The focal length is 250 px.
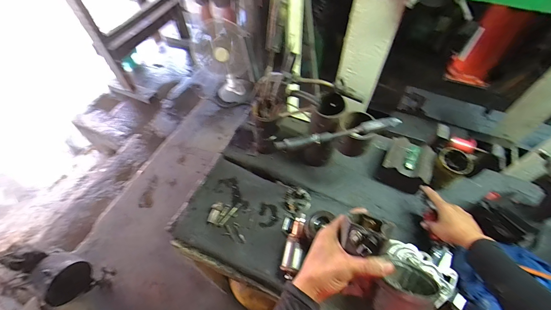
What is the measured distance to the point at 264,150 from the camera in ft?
2.730

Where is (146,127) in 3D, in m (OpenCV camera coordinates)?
(-1.264, -0.274, 2.495)

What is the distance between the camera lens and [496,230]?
0.622 meters

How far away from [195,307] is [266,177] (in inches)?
39.03

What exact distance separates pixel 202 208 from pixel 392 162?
563 mm

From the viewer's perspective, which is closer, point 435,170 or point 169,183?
point 435,170

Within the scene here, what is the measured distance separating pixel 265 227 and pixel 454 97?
52.95 inches

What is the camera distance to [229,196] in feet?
2.539

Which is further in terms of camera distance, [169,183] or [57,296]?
[169,183]

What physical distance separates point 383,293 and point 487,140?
1153mm

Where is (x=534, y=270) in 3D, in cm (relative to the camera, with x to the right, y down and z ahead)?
(55.6, 24.8, 54.6)

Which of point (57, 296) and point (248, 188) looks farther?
point (57, 296)

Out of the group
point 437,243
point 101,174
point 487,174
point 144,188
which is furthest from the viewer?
point 101,174

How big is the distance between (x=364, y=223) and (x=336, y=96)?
14.02 inches

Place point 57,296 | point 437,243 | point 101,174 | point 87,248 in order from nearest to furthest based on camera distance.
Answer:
1. point 437,243
2. point 57,296
3. point 87,248
4. point 101,174

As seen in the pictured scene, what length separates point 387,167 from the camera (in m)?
0.721

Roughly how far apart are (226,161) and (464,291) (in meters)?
0.717

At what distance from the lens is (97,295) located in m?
1.401

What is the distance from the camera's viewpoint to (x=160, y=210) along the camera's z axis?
67.55 inches

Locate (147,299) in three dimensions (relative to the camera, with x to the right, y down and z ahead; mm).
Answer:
(-713, 804, 1417)

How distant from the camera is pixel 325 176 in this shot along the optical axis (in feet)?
2.584

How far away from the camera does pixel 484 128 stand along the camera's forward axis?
1455 millimetres

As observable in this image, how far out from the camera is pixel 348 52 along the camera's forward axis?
0.832 m
